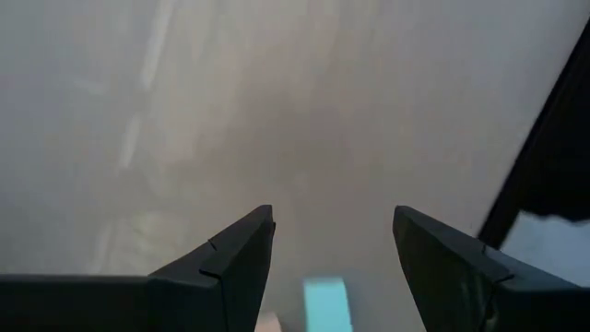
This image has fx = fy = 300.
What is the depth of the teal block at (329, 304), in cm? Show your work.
Actual size ≈ 3.1 cm
Edge pixels: (304, 307), (347, 303)
Size in pixels = √((347 − 304)² + (307 − 303)²) = 43 px
Distance from the camera = focal length × actual size ÷ size in pixels = 300 × 3.1 ÷ 43 = 21.6 cm
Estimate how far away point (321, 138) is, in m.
0.193
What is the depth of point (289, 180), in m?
0.196
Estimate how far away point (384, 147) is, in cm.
20.0
